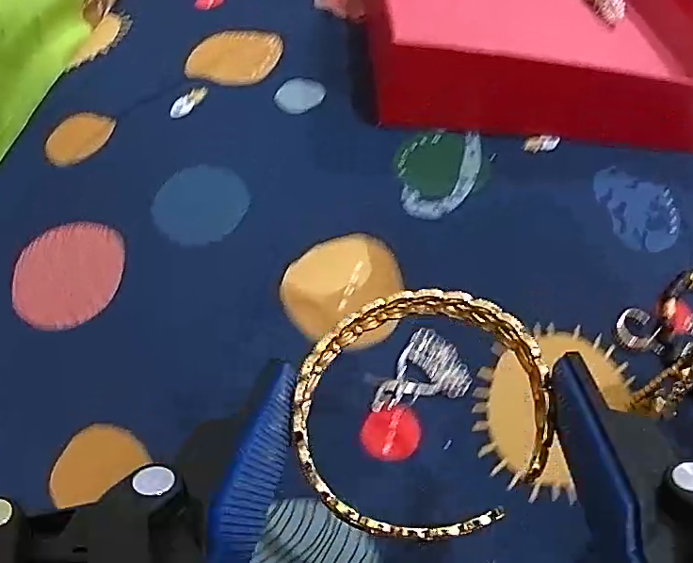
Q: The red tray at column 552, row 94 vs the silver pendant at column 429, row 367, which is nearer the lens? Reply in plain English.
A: It's the silver pendant.
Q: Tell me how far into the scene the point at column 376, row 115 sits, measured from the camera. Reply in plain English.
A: About 0.268 metres from the camera.
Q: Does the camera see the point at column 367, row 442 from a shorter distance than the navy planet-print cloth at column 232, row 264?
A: Yes
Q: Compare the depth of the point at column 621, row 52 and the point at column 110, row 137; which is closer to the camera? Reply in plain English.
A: The point at column 110, row 137 is closest.
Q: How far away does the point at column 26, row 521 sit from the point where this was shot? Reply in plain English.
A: Roughly 0.075 metres from the viewpoint.
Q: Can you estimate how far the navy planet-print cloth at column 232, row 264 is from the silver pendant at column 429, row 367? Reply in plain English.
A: The distance is about 0.083 metres.
